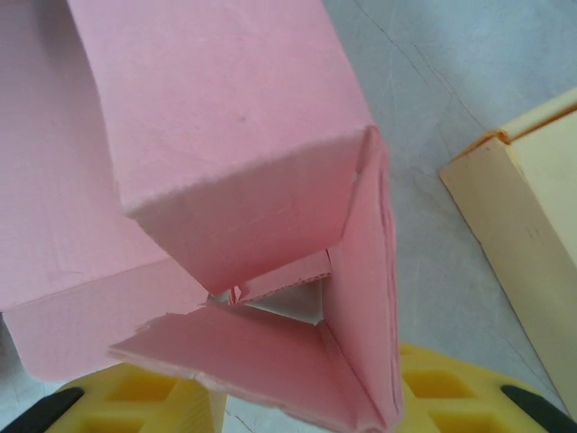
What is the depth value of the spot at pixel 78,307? 149 mm
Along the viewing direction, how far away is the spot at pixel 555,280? 117 mm
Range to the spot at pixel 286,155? 51 mm
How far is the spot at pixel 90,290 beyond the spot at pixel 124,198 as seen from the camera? 101 mm
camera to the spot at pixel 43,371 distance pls 146 mm
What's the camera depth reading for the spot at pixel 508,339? 145 mm
